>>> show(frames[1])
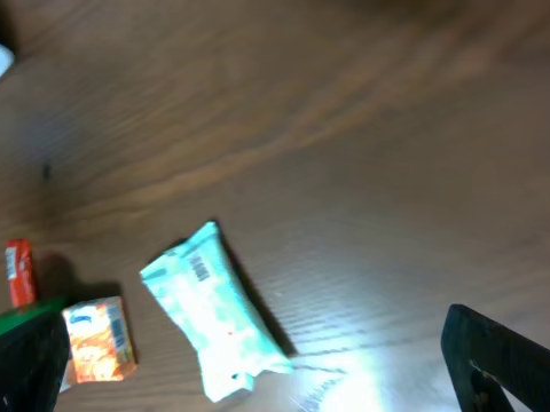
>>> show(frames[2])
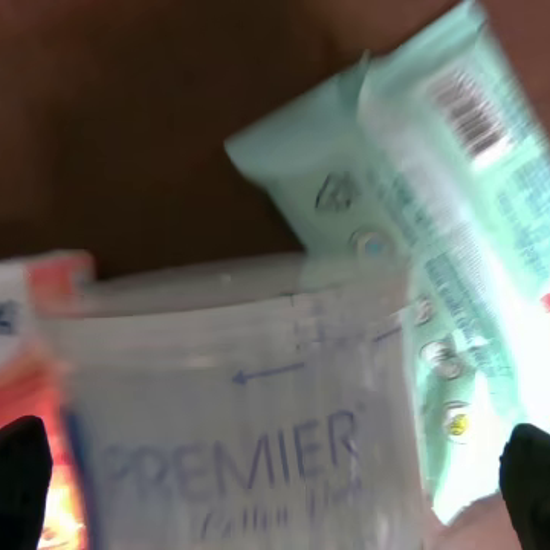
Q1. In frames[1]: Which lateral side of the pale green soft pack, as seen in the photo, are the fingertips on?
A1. Right.

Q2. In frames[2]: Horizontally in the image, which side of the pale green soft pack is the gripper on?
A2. Left.

